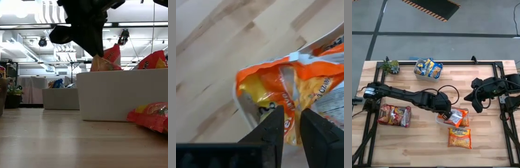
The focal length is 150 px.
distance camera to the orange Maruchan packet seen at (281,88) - 12.0 centimetres.
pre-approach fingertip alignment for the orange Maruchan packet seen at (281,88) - 0.7 centimetres left, 1.2 centimetres up.
